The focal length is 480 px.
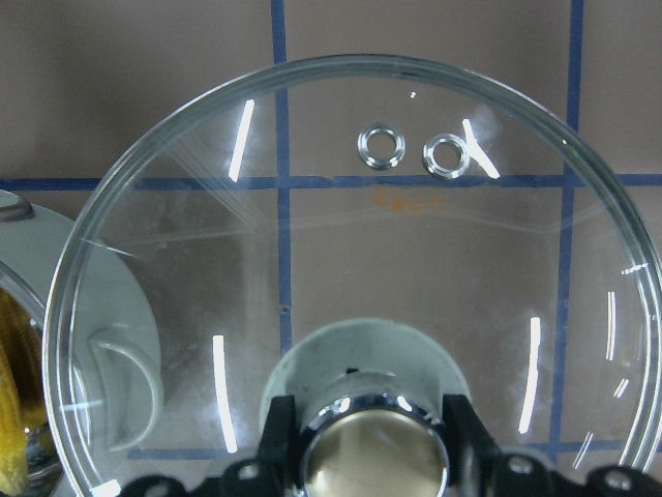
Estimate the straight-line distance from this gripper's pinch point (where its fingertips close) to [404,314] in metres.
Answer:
0.254

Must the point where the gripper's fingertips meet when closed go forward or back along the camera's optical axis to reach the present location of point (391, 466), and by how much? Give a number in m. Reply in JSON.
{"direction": "back", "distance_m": 0.030}

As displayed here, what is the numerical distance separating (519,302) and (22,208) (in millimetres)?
386

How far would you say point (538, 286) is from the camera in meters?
0.407

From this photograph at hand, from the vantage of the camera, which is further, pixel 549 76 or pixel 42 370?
pixel 549 76

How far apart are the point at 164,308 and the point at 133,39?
0.695ft

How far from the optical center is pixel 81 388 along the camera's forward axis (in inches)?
7.90

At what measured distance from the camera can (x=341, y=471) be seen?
0.130 m

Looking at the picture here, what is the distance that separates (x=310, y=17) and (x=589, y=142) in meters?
0.244

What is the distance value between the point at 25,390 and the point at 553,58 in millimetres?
484

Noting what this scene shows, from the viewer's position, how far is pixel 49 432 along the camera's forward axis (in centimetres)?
37.3

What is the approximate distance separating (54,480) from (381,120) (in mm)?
373

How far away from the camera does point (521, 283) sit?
0.407 meters

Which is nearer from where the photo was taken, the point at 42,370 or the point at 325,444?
the point at 325,444

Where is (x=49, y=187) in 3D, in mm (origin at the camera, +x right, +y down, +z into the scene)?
(-231, -49, 391)

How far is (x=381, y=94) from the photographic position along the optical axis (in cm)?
37.3

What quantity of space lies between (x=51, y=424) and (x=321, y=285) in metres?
0.239

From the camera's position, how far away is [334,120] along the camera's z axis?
0.382 meters

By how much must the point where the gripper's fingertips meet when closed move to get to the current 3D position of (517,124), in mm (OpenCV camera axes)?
(63, -108, 34)

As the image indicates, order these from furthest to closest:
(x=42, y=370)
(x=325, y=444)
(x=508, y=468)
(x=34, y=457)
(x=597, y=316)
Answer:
(x=597, y=316) > (x=34, y=457) > (x=42, y=370) > (x=325, y=444) > (x=508, y=468)

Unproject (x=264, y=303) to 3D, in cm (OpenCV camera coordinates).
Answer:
(-5.8, 4.7, 40.5)

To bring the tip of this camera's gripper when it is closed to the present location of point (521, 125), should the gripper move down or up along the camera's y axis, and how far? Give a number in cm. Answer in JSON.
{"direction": "up", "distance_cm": 10.7}

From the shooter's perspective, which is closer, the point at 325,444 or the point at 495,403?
the point at 325,444

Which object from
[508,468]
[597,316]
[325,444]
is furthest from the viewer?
[597,316]

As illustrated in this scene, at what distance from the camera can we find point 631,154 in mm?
392

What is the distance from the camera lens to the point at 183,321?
1.284ft

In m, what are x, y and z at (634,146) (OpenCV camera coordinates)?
(0.246, -0.083, 0.391)
